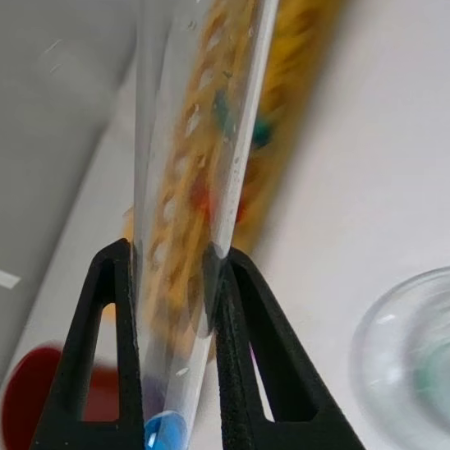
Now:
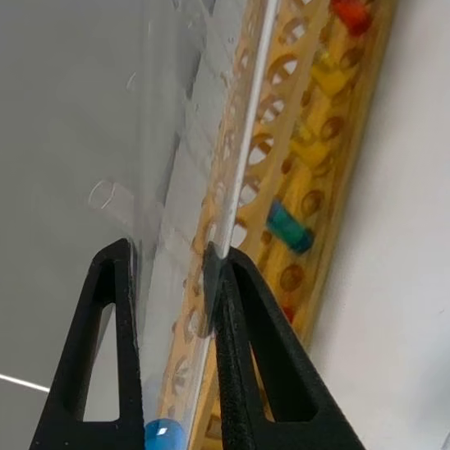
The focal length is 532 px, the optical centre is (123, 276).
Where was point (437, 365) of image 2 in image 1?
[372, 257]
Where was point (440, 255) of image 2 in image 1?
[389, 154]
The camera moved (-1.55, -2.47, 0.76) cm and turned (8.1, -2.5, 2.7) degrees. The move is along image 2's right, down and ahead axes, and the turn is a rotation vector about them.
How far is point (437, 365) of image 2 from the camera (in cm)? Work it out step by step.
Same point in image 1: (372, 257)
Lens distortion: small
Corrected for the turn = (372, 257) rotated by (-8.1, 2.5, -2.7) degrees = (402, 320)
Disparity in y = 320 - 365 = -45 px
Pixels from centre = 320 - 276 = 44 px
Depth = (focal length * move down - pixels from centre * move ahead) / disparity = (532 * (-2.47) - 44 * 0.76) / (-45) = (-1314.04 - 33.44) / (-45) = -1347.48 / (-45) = 29.9 cm
